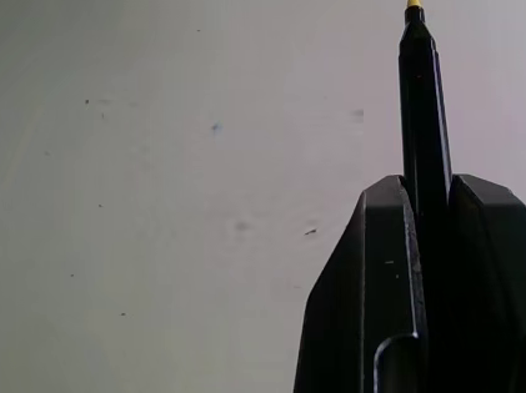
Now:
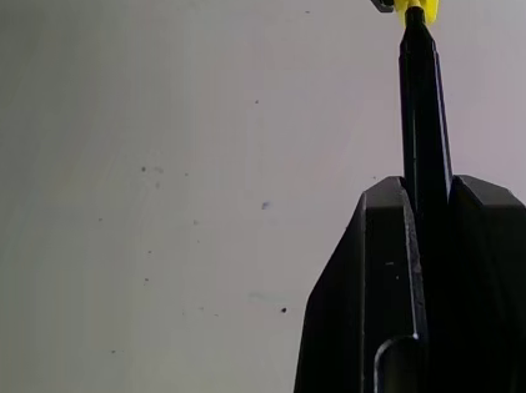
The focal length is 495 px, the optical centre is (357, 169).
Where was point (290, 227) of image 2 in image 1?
[247, 151]
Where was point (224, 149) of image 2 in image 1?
[175, 81]
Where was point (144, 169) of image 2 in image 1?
[94, 105]
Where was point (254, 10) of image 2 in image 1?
out of view
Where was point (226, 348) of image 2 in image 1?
[192, 267]
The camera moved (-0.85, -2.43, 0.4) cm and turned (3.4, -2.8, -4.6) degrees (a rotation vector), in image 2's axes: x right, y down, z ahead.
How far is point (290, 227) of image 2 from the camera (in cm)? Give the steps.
Same point in image 1: (247, 151)
Lens distortion: small
With the camera's turn undone = (247, 151) rotated by (-3.4, 2.8, 4.6) degrees = (273, 173)
Disparity in y = 173 - 227 = -54 px
Pixels from centre = 173 - 169 = 4 px
Depth = (focal length × move down - pixels from centre × move ahead) / disparity = (495 × (-2.43) - 4 × 0.4) / (-54) = (-1202.85 - 1.6) / (-54) = -1204.45 / (-54) = 22.3 cm
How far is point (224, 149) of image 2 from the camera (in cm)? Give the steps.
Same point in image 1: (175, 81)
Lens distortion: small
With the camera's turn undone = (175, 81) rotated by (-3.4, 2.8, 4.6) degrees = (210, 99)
Disparity in y = 99 - 149 = -50 px
Pixels from centre = 99 - 169 = -70 px
Depth = (focal length × move down - pixels from centre × move ahead) / disparity = (495 × (-2.43) - (-70) × 0.4) / (-50) = (-1202.85 - (-28)) / (-50) = -1174.85 / (-50) = 23.5 cm
